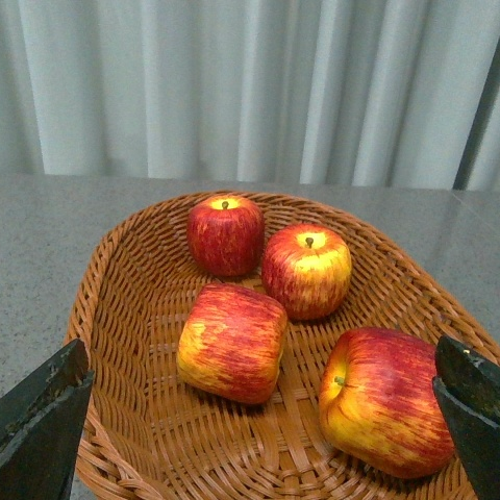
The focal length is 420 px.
TCP lateral offset to the apples (inches): right by 2.2
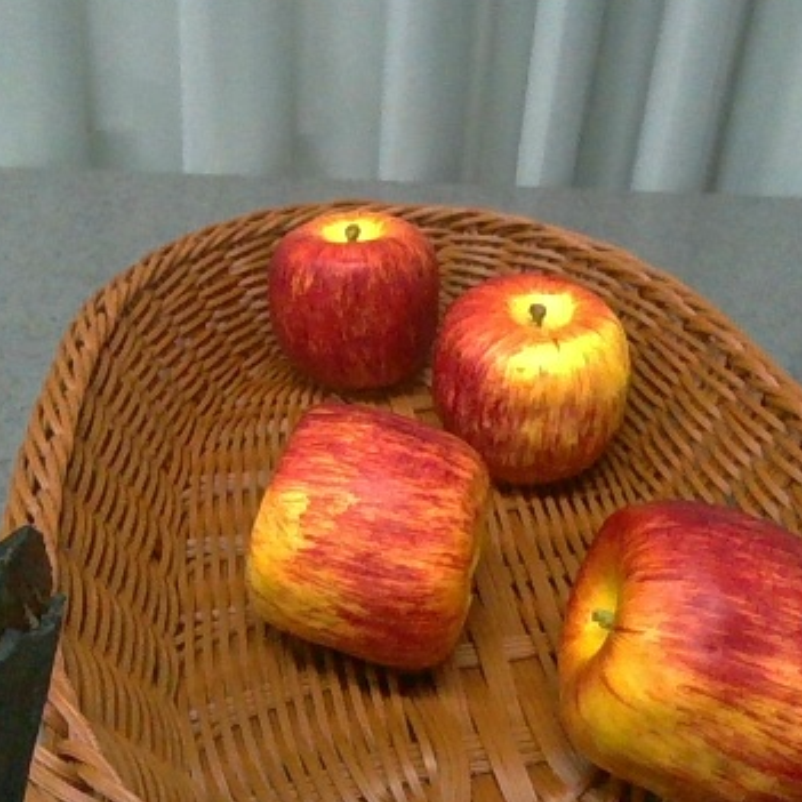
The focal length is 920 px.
TCP lateral offset to the apple basket seen at (97, 423) (inches): left by 3.3
